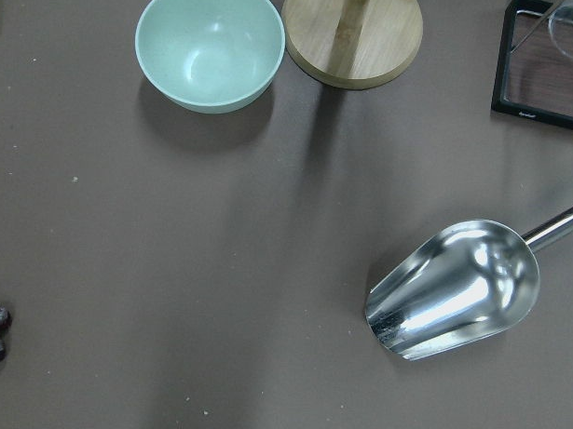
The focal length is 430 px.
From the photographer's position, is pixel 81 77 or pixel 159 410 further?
pixel 81 77

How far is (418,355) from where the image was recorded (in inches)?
14.42

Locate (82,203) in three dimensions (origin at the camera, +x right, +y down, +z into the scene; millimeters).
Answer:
(-193, -11, 408)

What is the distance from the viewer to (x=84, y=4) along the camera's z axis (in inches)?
17.95

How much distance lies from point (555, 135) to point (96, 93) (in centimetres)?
47.0

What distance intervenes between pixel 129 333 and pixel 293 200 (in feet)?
0.627

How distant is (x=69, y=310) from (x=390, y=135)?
34.5 cm

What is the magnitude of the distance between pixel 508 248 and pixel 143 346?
330mm

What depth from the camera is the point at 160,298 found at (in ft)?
1.284

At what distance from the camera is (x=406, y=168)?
42.6 centimetres

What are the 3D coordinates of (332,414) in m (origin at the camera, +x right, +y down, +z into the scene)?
(0.040, 0.174, 0.374)

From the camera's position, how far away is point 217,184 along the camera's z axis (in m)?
0.417

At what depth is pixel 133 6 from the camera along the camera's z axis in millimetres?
457

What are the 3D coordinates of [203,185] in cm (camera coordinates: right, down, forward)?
(-8.0, -2.8, 41.6)

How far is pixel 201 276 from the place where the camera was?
397 mm

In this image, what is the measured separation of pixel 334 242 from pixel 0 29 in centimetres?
41.0

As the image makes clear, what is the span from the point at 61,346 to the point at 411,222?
0.338 meters

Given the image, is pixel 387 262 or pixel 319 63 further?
pixel 319 63

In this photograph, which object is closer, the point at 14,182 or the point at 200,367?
the point at 200,367

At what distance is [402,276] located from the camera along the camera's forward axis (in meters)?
0.377

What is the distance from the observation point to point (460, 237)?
0.379m
